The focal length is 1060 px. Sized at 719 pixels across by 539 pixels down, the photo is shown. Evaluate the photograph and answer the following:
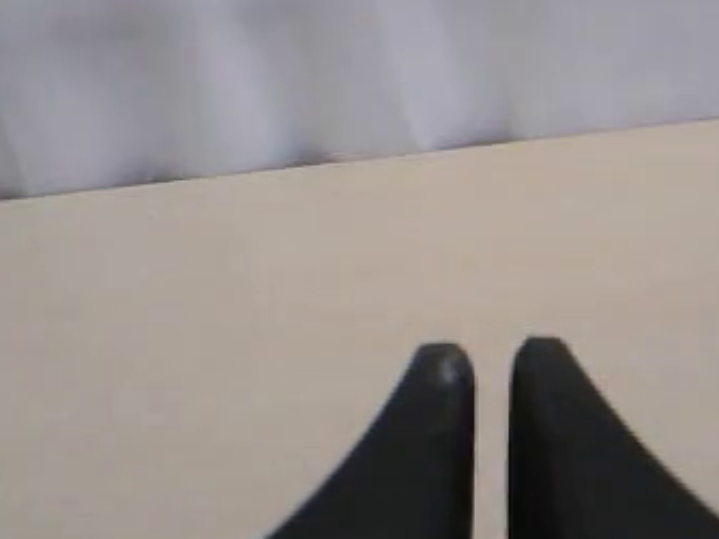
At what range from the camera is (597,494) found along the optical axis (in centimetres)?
8.3

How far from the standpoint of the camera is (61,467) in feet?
1.61

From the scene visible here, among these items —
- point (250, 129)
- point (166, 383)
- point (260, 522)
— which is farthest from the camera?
point (250, 129)

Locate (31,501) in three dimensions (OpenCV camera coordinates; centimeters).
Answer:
(-13.8, 9.7, 47.6)

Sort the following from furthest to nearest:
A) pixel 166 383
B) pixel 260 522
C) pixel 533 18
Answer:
pixel 533 18
pixel 166 383
pixel 260 522

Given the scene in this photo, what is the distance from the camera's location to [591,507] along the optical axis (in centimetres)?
8.1

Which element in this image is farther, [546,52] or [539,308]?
[546,52]

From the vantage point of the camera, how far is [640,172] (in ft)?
1.98

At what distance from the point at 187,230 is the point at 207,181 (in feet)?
0.22

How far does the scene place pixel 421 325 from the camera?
20.46 inches

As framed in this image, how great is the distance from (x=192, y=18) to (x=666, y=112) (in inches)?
11.81

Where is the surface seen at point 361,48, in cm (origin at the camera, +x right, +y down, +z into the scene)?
(0.1, -13.7, 64.8)

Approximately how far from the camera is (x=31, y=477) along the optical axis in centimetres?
49.0

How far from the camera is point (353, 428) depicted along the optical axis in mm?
467

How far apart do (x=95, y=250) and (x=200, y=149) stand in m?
0.10

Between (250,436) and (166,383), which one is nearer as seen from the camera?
(250,436)

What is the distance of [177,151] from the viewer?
2.336 feet

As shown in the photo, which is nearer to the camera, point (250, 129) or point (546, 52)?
point (546, 52)

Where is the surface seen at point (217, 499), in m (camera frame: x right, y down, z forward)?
(-0.057, 0.093, 0.450)

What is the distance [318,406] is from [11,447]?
5.64 inches

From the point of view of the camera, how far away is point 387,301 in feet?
1.79

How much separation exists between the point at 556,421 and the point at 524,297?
1.412 feet

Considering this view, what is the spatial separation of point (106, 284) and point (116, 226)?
0.07m
